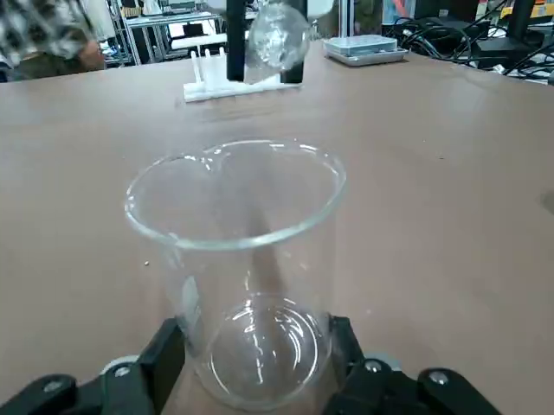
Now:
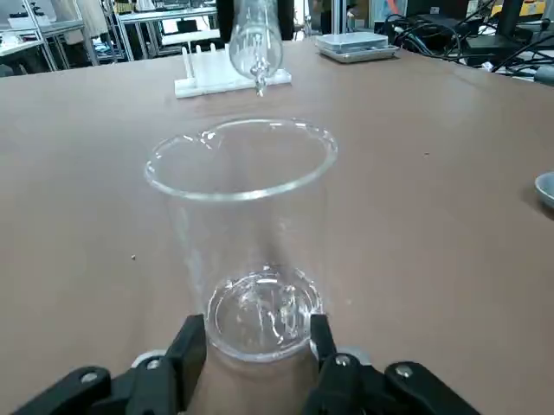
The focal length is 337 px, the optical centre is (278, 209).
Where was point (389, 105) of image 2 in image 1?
[399, 109]
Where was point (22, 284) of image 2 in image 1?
[35, 290]
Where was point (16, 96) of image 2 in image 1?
[26, 100]
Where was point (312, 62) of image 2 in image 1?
[320, 66]
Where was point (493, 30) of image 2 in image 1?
[504, 32]
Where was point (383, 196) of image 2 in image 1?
[398, 202]
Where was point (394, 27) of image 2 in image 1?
[403, 30]
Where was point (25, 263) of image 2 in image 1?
[37, 269]
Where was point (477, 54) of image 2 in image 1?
[488, 57]
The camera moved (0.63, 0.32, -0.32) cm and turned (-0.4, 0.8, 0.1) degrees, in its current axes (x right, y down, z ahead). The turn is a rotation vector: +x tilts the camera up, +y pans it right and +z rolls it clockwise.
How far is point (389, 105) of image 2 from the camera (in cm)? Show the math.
Same point in image 1: (399, 109)
Lens distortion: small
Without the rotation = (399, 109) rotated by (0.4, -0.8, -0.1) degrees = (394, 107)
Disparity in x = 394 - 389 = 5 px, too small to triangulate
Depth ~ 47.8 cm
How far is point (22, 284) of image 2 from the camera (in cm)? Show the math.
Same point in image 1: (35, 290)
Lens distortion: small
Without the rotation = (35, 290) rotated by (0.4, -0.8, -0.1) degrees = (28, 289)
Disparity in x = 28 - 22 = 6 px, too small to triangulate
Depth ~ 22.4 cm
